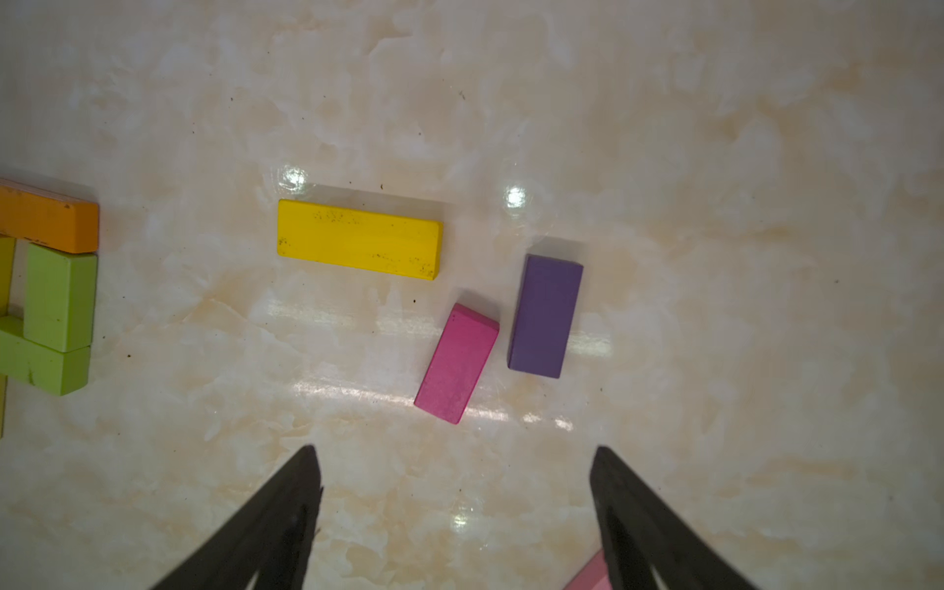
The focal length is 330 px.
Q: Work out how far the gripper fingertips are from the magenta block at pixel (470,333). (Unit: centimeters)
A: 9.4cm, roughly.
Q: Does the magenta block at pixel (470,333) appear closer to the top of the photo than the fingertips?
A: Yes.
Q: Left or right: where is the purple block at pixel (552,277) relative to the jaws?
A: Going by the photo, right.
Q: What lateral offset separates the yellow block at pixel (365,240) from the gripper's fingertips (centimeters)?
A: Looks like 5.6cm left.
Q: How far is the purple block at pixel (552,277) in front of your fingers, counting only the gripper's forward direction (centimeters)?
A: 9.8cm more.
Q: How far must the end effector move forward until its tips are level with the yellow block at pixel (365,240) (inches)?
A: I'd say 4.4in.
